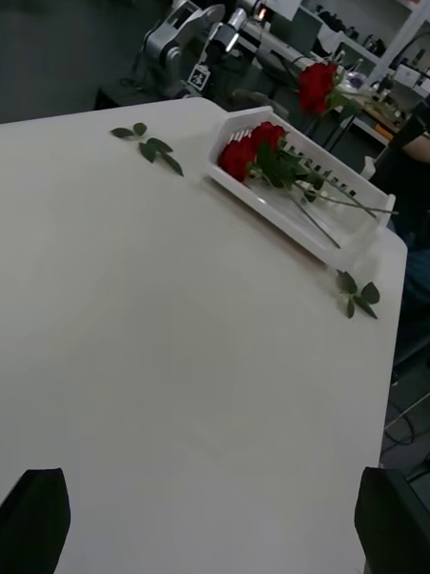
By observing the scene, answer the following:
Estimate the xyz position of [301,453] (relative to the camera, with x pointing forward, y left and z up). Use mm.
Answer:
(420, -99, -189)

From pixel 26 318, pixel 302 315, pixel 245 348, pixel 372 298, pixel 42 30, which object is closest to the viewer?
pixel 26 318

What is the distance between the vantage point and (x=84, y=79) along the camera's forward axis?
269.4cm

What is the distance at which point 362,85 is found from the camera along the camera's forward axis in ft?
8.79

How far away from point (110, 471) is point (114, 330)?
5.97 inches

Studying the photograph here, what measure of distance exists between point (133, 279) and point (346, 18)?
5837 millimetres

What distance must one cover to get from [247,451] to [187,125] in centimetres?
76.8

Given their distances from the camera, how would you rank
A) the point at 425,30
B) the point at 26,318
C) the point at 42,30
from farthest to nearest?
the point at 425,30 → the point at 42,30 → the point at 26,318

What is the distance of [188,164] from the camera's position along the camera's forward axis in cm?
76.9

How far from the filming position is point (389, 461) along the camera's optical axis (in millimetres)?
1508

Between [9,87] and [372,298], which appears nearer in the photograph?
[372,298]

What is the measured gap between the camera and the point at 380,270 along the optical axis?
0.84 m

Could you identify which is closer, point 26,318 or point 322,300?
point 26,318

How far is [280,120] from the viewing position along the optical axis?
88.8 centimetres

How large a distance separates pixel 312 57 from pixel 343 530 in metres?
3.09

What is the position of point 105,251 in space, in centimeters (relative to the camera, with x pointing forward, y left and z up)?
(49.8, 14.6, 4.7)

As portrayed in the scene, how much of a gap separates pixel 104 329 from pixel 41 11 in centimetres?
387.9

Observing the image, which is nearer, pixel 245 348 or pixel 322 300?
pixel 245 348

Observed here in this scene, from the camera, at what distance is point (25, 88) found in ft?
7.44

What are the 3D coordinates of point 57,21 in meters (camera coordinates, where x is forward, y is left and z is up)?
(3.190, 1.338, 2.264)

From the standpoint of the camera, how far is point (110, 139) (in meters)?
0.70

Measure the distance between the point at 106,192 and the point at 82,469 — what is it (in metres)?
0.41

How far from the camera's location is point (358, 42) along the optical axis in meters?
4.89
